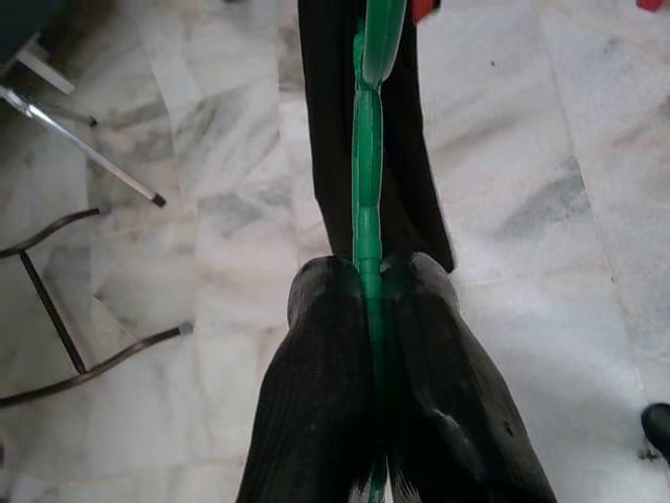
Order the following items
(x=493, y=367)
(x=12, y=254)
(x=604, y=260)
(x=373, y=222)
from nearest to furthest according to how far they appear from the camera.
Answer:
(x=493, y=367) → (x=373, y=222) → (x=604, y=260) → (x=12, y=254)

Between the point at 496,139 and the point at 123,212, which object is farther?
the point at 123,212

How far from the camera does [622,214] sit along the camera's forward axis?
0.770 meters

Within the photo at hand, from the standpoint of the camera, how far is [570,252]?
77.5cm

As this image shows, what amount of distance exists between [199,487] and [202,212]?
598 millimetres

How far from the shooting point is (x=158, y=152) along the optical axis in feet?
3.634

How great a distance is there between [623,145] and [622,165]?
4.3cm

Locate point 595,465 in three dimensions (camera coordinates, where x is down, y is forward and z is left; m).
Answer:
(0.337, 0.661, -0.400)

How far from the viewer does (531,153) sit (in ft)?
2.766

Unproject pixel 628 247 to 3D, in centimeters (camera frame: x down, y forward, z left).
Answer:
(-0.7, 75.1, -51.5)

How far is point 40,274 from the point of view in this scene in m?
1.118

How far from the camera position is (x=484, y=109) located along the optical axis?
2.923 ft

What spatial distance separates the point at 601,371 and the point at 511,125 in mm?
497

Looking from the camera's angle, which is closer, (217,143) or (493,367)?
(493,367)

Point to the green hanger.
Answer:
(367, 178)

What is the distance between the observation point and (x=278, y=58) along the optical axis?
3.507ft

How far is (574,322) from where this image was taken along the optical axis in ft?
2.428

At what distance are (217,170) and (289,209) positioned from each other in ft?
0.759
